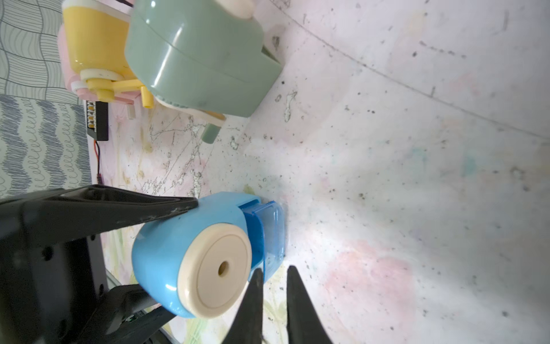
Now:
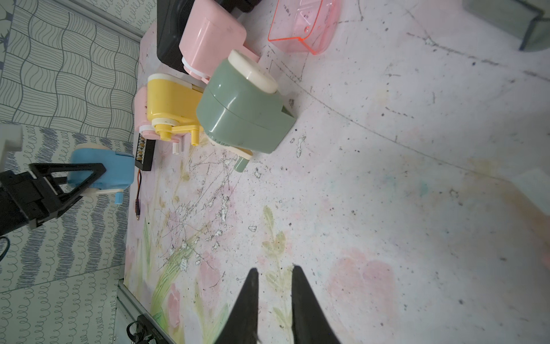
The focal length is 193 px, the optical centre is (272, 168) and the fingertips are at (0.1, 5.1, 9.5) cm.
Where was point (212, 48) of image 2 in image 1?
out of view
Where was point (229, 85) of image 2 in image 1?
[170, 3]
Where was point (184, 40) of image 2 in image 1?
out of view
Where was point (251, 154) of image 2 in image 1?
[223, 118]
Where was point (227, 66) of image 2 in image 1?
out of view
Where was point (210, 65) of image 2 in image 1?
out of view
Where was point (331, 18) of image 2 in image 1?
out of view
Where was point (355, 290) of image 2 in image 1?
[360, 288]
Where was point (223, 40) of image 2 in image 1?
out of view
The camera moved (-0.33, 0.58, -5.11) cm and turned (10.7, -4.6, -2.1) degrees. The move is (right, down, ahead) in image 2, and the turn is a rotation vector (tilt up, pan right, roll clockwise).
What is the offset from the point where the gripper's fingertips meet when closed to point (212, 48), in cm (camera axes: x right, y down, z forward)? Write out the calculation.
Same point in image 1: out of view, so can't triangulate
Depth ≈ 21.4 cm
Right of the camera ≈ -6.6 cm
Down from the camera ≈ -12.4 cm
From the fingertips = (right, down, depth) − fingertips = (-6.6, -12.4, 21.4) − (0.1, 5.1, 9.5) = (-6.7, -17.5, 11.9) cm
If I closed now, would that point be between the fingertips? no
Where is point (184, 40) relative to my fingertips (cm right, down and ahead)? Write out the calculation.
Same point in image 1: out of view, so can't triangulate
Depth ≈ 22.7 cm
Right of the camera ≈ -10.4 cm
Down from the camera ≈ -14.1 cm
From the fingertips = (right, down, depth) − fingertips = (-10.4, -14.1, 22.7) − (0.1, 5.1, 9.5) = (-10.5, -19.2, 13.2) cm
If I closed now, would that point be between the fingertips? no
